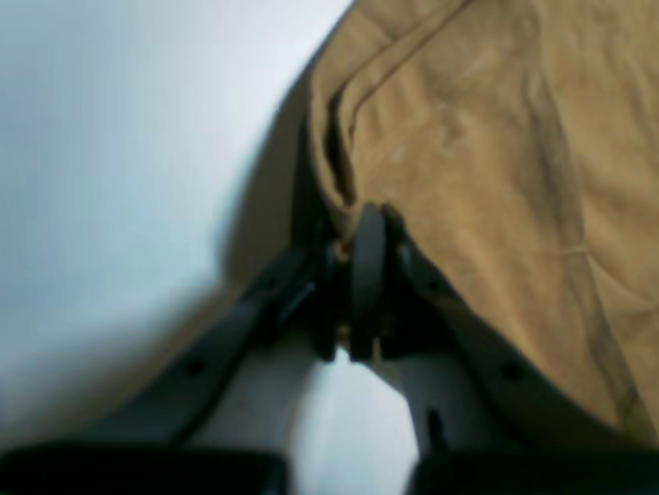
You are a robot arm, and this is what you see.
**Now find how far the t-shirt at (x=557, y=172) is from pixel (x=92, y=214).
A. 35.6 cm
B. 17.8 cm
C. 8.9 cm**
B

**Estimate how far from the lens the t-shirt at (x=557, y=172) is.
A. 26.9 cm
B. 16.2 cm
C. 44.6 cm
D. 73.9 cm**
B

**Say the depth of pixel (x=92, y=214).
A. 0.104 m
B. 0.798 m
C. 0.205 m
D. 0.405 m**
A

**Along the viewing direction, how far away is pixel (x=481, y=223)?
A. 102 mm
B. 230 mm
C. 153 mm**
C

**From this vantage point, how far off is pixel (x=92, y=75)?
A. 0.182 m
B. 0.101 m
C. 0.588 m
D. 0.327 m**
B

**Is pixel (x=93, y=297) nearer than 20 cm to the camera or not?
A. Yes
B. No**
A

